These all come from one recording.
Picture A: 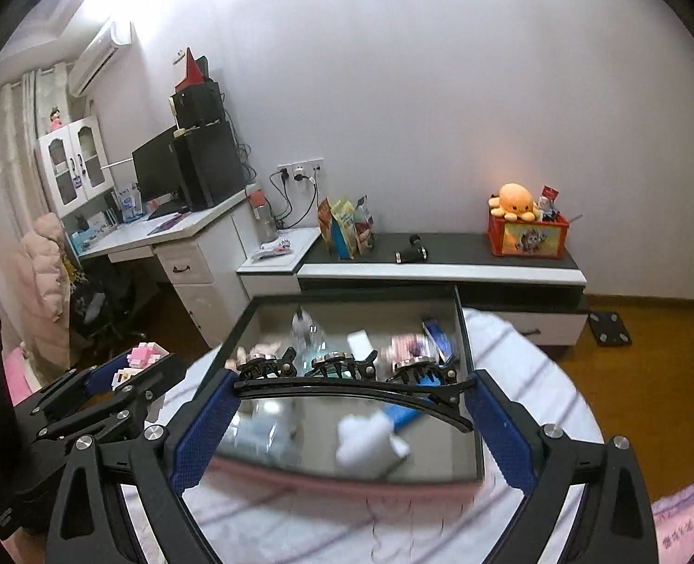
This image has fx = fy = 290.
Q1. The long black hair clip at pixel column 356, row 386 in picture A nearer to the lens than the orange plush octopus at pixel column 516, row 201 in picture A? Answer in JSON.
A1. {"value": true}

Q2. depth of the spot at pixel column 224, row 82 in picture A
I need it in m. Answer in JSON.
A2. {"value_m": 1.091}

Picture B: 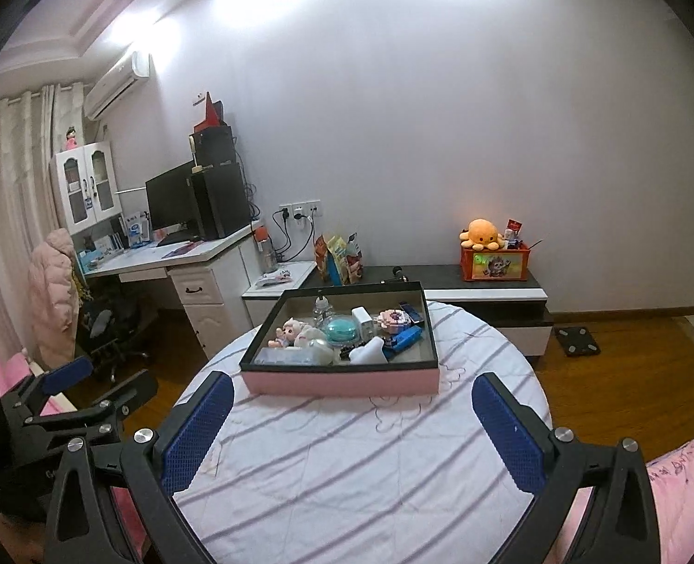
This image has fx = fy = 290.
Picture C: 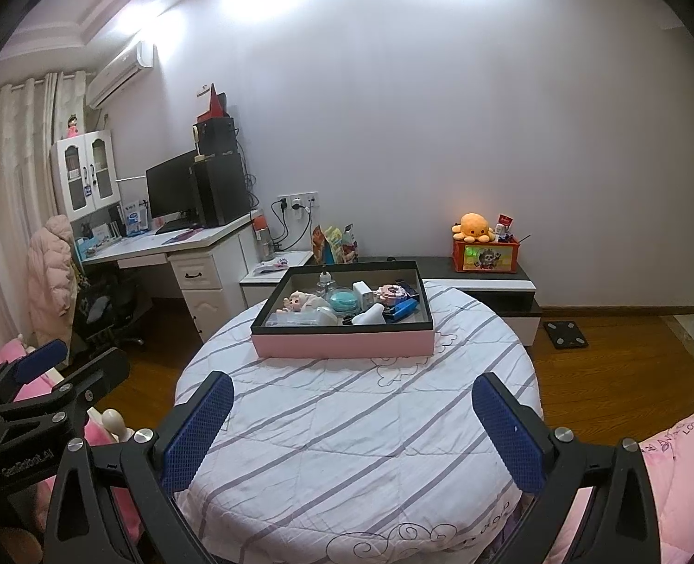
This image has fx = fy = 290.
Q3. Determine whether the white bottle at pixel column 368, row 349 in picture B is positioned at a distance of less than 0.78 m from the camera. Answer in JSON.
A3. {"value": true}

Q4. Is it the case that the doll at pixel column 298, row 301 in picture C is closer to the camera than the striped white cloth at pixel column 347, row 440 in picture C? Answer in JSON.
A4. {"value": false}

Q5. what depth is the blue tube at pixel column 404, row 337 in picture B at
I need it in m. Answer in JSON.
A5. {"value_m": 0.449}

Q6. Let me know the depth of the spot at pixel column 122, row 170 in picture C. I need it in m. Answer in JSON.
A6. {"value_m": 1.726}

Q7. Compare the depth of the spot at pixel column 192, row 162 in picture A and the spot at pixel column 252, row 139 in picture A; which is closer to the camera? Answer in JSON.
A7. {"value": "spot at pixel column 192, row 162 in picture A"}

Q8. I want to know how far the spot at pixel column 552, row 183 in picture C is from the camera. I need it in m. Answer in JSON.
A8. {"value_m": 1.205}

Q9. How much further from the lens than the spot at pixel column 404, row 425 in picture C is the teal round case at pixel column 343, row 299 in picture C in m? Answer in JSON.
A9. {"value_m": 0.224}

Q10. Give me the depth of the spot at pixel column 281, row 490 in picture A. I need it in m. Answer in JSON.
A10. {"value_m": 0.211}

